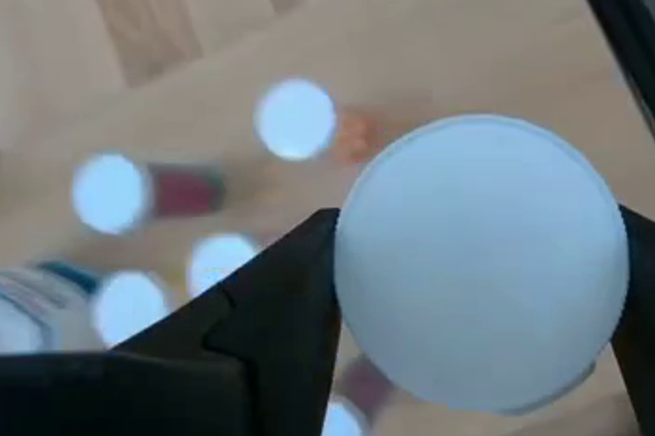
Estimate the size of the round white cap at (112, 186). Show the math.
True span ≈ 2.6 cm
Edges: (112, 154), (112, 232)
Apparent span = 232 - 154 = 78 px
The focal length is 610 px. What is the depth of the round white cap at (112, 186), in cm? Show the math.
Distance = focal length · true span / apparent span = 610 · 2.6 / 78 = 20.3 cm
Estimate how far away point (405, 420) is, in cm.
24.1
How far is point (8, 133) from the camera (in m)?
0.33
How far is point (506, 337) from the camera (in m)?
0.09
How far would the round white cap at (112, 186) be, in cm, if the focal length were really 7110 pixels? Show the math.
Distance = focal length · true span / apparent span = 7110 · 2.6 / 78 = 237.0 cm
